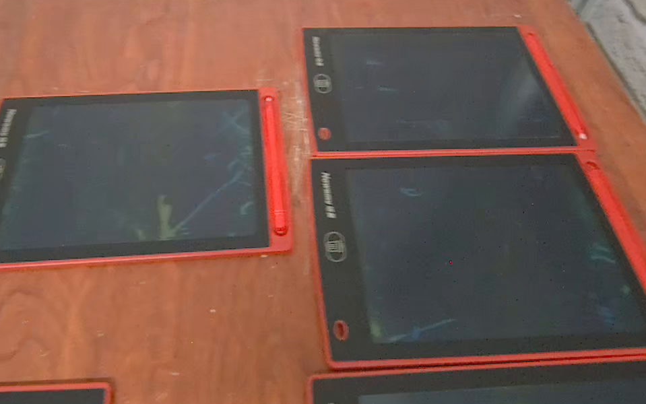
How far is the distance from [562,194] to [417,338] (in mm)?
160

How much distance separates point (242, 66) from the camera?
38.4cm

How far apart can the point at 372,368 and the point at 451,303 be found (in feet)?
0.211

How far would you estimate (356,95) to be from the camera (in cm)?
37.7

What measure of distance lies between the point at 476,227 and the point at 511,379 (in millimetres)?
94

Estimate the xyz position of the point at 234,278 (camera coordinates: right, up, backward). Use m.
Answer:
(-0.057, -0.045, -0.282)

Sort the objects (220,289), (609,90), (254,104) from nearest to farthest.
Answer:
(220,289), (254,104), (609,90)

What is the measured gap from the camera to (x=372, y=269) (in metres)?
0.295

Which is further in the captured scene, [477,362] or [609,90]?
[609,90]

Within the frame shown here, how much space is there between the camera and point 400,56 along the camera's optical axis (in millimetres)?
410

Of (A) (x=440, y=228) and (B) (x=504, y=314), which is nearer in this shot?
(B) (x=504, y=314)

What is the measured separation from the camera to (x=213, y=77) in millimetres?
372

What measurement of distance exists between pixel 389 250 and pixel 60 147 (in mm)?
245

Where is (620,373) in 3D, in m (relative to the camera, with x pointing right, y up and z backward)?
(0.170, -0.092, -0.280)

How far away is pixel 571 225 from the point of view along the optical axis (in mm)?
333

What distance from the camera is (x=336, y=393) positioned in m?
0.254

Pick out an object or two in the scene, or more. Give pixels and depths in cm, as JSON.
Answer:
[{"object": "writing tablet", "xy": [124, 177], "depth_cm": 30.9}, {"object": "table", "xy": [201, 332], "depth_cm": 26.3}]

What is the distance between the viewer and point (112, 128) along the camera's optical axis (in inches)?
13.05
